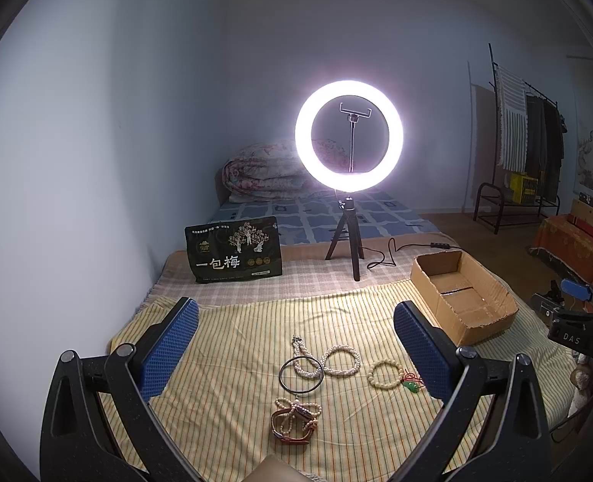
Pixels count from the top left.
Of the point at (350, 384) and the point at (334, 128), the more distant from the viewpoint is the point at (334, 128).
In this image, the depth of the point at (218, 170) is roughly 127.2cm.
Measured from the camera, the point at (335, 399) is 28.8cm away.
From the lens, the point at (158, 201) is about 61.8cm away.
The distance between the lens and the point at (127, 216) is 45.7cm.
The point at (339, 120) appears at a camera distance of 158.7cm.
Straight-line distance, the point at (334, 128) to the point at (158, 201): 141.6cm.
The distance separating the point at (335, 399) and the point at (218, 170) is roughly 127.9cm.
